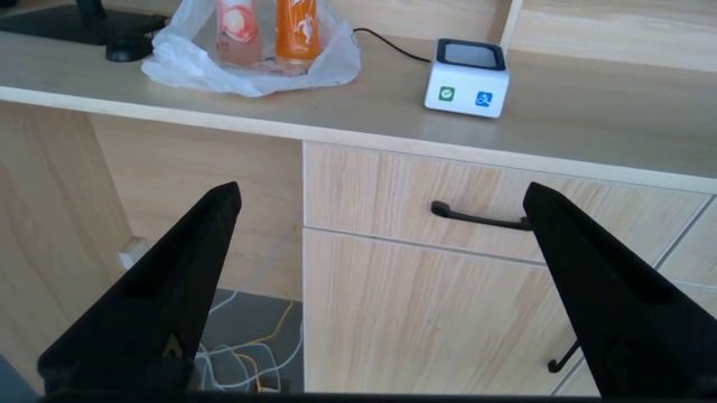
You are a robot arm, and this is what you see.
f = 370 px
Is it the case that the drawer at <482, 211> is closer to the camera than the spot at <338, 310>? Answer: yes
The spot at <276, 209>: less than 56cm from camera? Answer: no
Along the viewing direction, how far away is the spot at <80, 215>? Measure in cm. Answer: roughly 106.8cm
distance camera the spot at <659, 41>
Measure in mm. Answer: roughly 764mm
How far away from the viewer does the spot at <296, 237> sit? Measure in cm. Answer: roughly 119.6cm
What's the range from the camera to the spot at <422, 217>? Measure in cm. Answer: roughly 48.3cm
